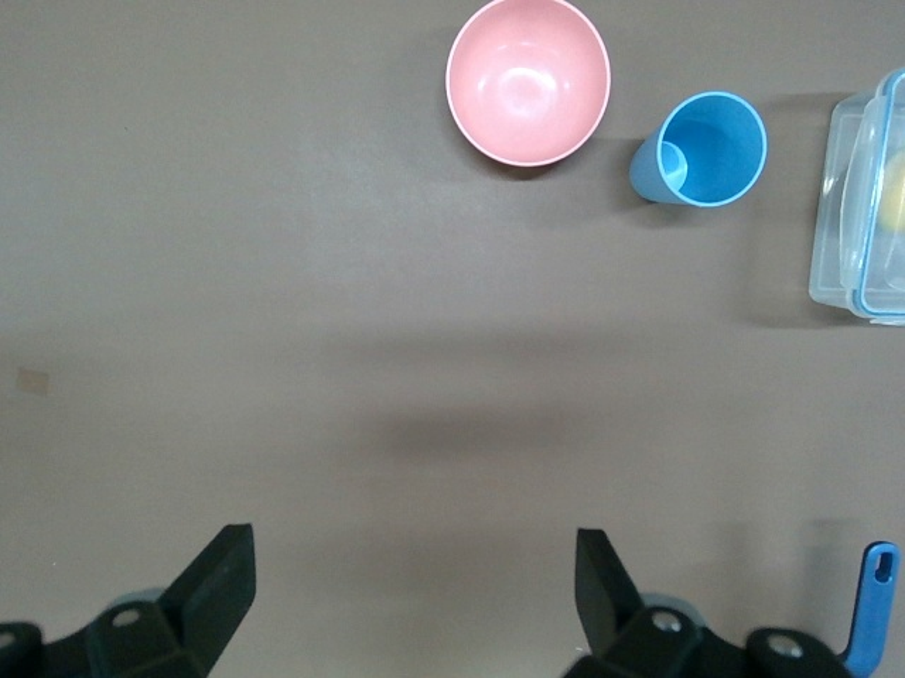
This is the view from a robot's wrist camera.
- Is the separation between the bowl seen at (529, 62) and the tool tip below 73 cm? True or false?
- True
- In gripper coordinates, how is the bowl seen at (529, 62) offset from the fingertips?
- Right by 7.8 cm, then up by 26.5 cm, then forward by 34.3 cm
